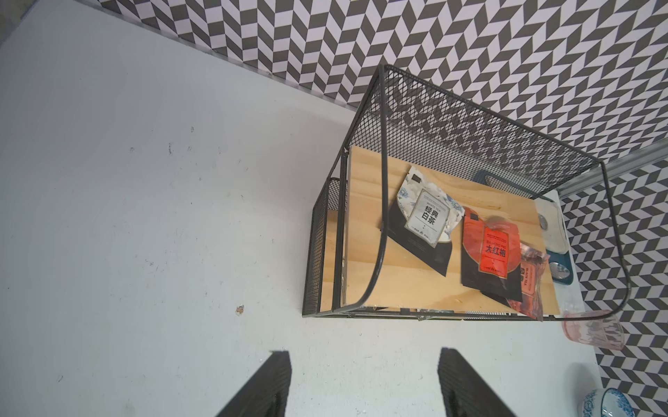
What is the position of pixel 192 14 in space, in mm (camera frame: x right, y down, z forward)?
(-242, -298, 362)

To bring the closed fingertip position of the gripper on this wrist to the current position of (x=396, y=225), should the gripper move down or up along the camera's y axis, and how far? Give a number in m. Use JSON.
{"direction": "up", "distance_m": 0.044}

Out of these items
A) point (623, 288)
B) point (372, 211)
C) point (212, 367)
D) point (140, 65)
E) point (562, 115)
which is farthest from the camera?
point (623, 288)

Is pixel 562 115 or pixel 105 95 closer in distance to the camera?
pixel 105 95

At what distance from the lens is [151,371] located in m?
0.259

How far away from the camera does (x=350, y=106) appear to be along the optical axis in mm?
495

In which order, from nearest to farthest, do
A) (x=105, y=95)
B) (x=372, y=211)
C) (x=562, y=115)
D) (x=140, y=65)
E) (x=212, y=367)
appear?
1. (x=372, y=211)
2. (x=212, y=367)
3. (x=105, y=95)
4. (x=140, y=65)
5. (x=562, y=115)

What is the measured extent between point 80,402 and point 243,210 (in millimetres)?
243

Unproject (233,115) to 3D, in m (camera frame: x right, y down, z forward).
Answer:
(-0.190, -0.160, 0.384)

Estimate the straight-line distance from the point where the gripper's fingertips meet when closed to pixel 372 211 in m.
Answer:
0.159

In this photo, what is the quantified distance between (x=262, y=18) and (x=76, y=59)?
0.852ft

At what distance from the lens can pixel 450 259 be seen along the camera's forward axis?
0.844ft

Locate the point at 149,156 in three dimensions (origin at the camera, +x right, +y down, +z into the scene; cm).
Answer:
(-27.3, -8.1, 32.0)

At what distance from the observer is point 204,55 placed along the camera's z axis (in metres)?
0.394

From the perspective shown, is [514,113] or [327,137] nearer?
[327,137]

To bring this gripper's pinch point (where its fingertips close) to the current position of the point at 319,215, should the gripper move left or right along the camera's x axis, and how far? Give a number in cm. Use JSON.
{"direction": "left", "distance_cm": 3.9}

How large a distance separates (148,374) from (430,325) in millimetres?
396

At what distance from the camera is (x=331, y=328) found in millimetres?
345

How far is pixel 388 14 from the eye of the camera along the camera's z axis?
354mm

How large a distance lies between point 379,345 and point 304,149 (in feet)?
1.082

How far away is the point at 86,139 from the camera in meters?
0.299

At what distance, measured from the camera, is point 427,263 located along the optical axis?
23.8 cm

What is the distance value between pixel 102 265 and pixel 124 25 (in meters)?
0.346

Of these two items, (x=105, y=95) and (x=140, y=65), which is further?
(x=140, y=65)

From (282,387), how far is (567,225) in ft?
3.123

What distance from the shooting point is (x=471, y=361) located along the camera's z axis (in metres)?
0.419

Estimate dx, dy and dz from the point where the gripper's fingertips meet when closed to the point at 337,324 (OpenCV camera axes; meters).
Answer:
(-0.016, 0.097, 0.255)
